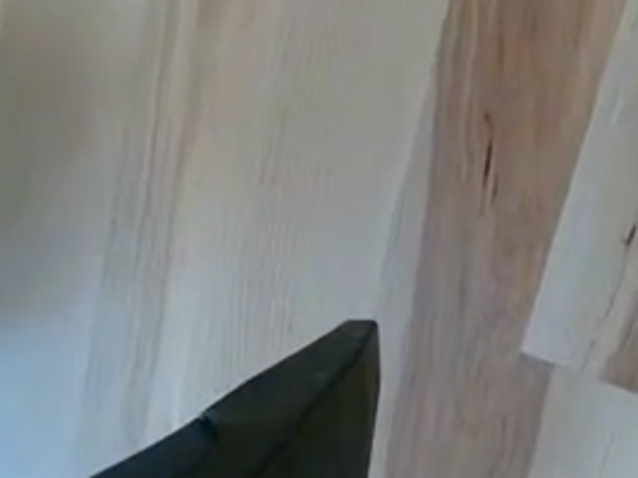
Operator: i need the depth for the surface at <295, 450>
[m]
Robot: 0.072
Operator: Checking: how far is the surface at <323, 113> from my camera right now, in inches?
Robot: 8.6
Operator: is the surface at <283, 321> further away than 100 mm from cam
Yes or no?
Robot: yes
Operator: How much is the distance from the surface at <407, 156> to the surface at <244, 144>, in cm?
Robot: 4.9
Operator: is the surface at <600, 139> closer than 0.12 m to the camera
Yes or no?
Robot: no
